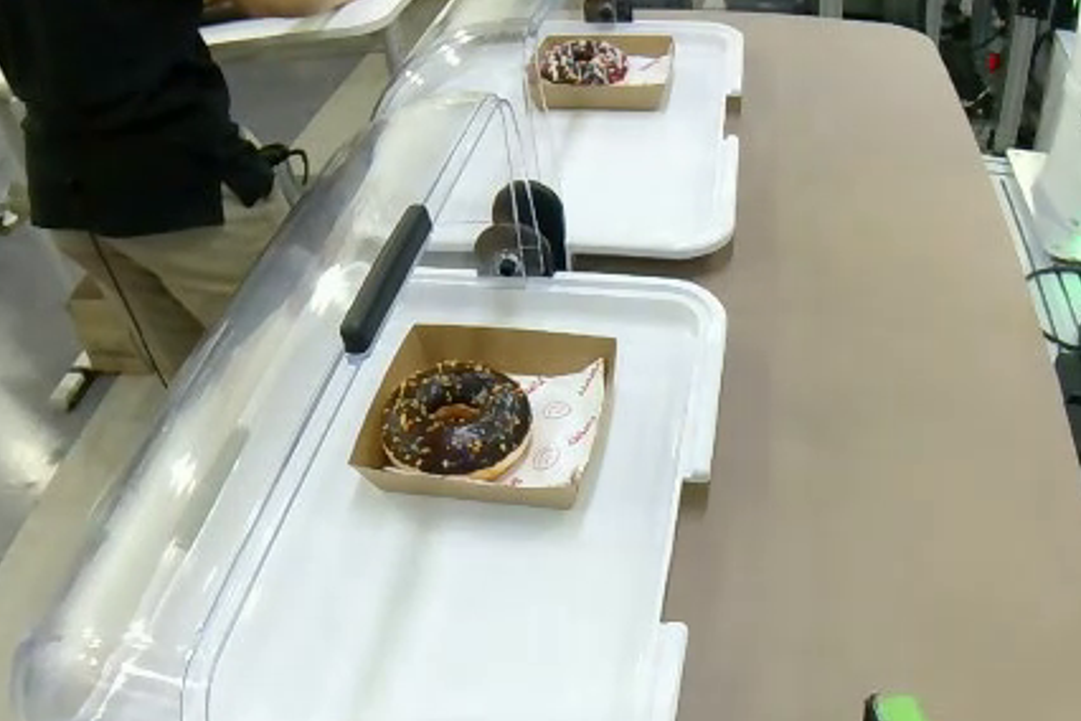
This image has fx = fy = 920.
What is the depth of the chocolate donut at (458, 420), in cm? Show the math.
Real size: about 9.1 cm
Edge pixels: (384, 411), (528, 426)
Apparent size = sqrt((528 - 384)^2 + (426 - 411)^2) = 145 px
Distance = focal length * real size / apparent size = 920 * 9.1 / 145 = 57.7 cm
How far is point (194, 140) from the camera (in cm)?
101.7
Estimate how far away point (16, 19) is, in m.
0.84
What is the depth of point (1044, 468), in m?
0.53
